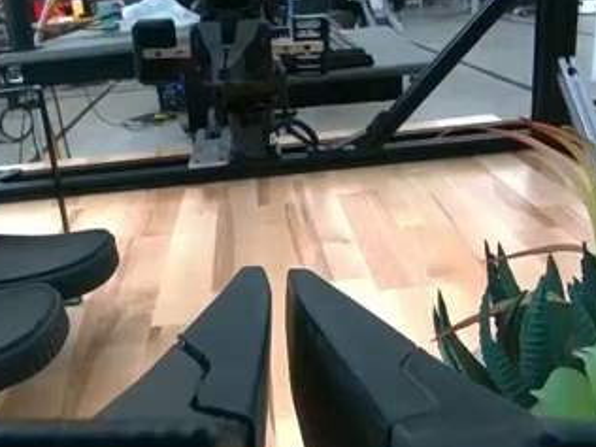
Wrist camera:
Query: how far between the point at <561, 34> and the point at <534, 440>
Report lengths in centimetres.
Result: Roughly 79.0 cm.
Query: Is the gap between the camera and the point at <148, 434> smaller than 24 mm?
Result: no
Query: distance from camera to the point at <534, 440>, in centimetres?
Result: The depth is 3.9 cm.
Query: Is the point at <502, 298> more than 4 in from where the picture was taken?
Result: yes
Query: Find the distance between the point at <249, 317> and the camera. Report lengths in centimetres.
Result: 8.3 cm from the camera.
